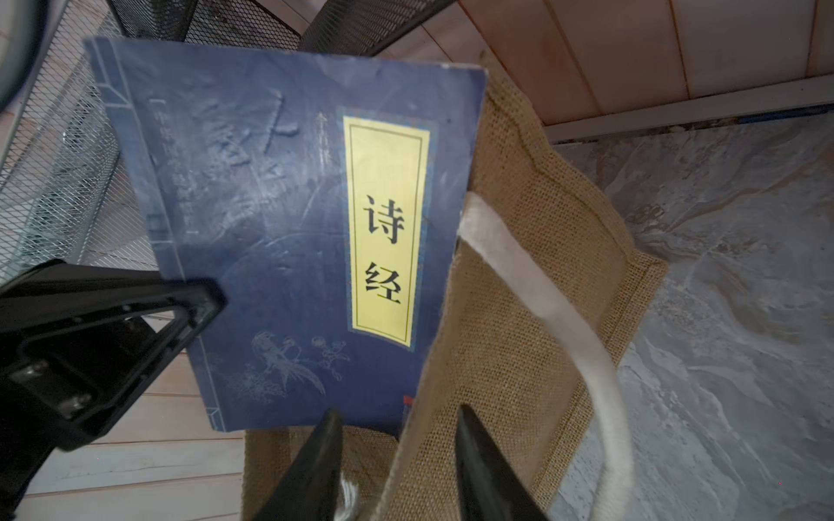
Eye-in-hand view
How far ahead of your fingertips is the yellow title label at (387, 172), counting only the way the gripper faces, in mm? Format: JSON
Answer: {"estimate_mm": 40}
